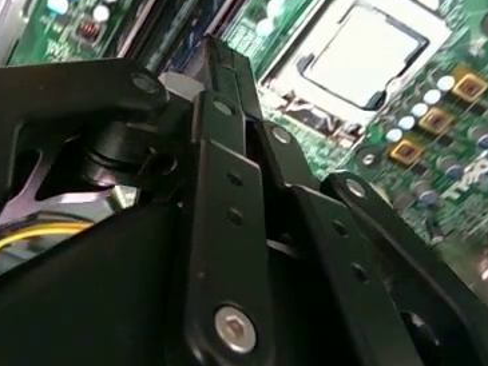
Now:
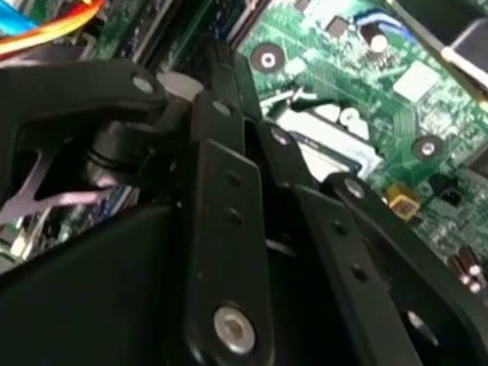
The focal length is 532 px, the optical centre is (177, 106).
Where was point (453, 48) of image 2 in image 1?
out of view
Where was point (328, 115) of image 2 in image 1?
out of view
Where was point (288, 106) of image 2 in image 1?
out of view
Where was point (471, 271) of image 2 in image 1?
out of view
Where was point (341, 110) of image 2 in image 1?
out of view
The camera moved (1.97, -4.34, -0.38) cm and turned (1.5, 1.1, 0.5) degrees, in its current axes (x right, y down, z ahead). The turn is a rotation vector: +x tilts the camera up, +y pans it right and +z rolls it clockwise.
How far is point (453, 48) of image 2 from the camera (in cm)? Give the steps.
Match in image 1: out of view, so can't triangulate
Depth ≈ 11.2 cm
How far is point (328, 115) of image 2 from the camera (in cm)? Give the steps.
Match in image 1: out of view, so can't triangulate
Depth ≈ 19.5 cm
